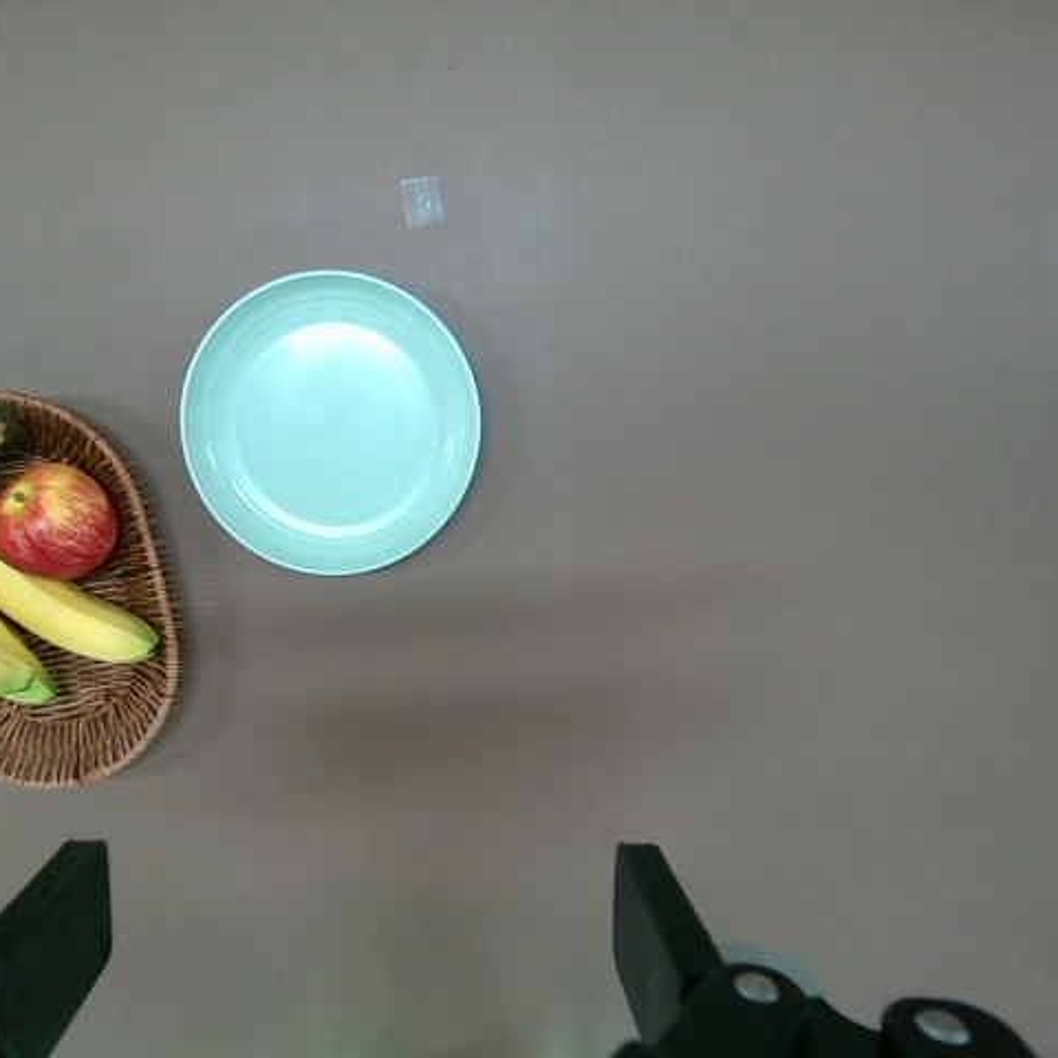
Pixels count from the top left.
<question>Width of the plate at [331, 408] please.
A) 122 millimetres B) 196 millimetres</question>
<answer>B</answer>
<question>Estimate depth: the plate at [331, 408].
A) 577 millimetres B) 1176 millimetres</question>
<answer>A</answer>
